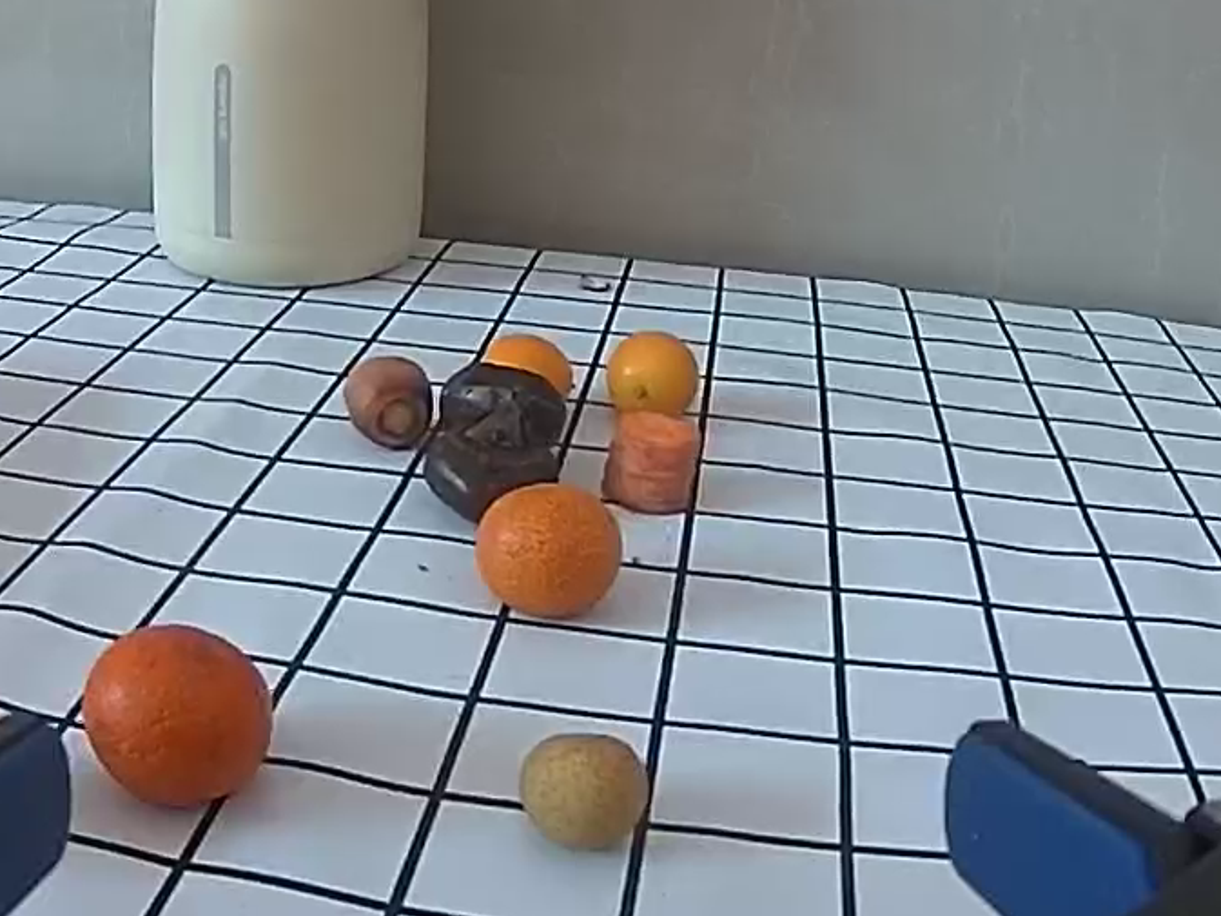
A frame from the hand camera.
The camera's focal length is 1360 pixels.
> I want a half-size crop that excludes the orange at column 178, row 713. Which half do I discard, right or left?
Left
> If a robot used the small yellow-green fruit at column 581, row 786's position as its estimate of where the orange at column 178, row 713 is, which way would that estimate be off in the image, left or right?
Right
